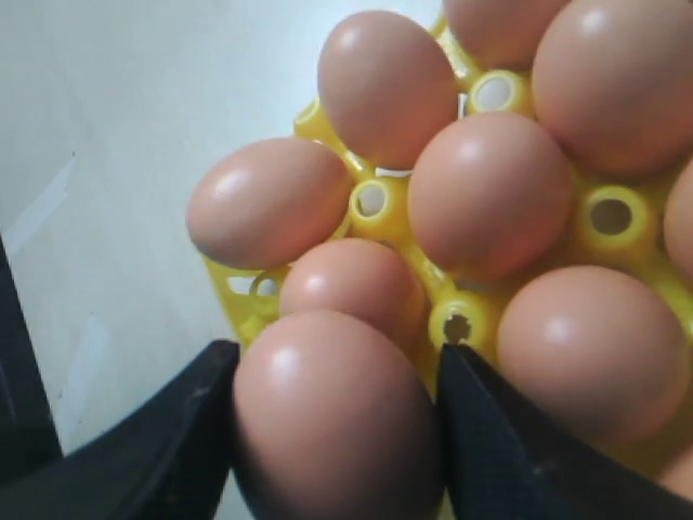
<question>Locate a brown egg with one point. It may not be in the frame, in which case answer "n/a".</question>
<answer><330, 423></answer>
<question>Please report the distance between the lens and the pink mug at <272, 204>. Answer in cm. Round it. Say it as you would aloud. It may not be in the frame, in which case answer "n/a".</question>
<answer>n/a</answer>
